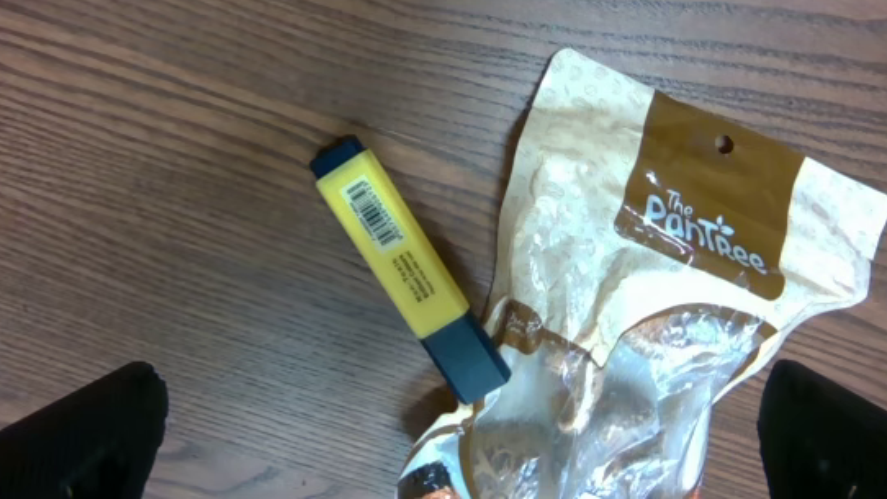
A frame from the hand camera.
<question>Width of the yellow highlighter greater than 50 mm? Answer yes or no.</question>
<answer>no</answer>
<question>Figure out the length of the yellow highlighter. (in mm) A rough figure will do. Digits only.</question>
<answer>116</answer>
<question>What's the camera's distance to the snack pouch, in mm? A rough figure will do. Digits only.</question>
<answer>196</answer>
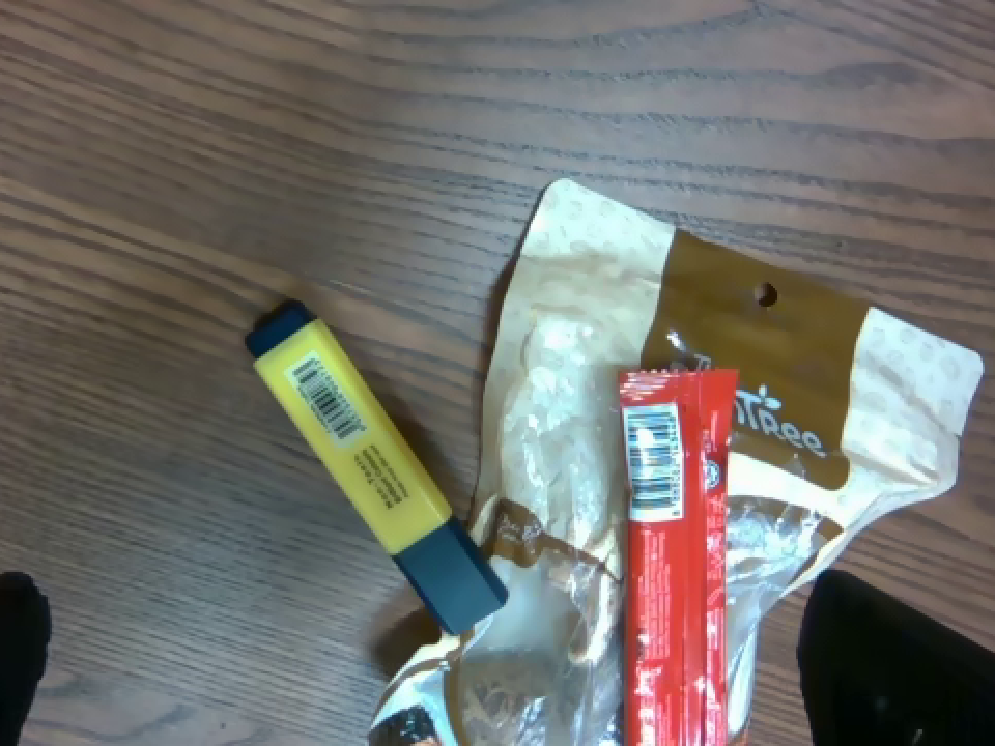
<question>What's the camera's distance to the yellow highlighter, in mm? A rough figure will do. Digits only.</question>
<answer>204</answer>
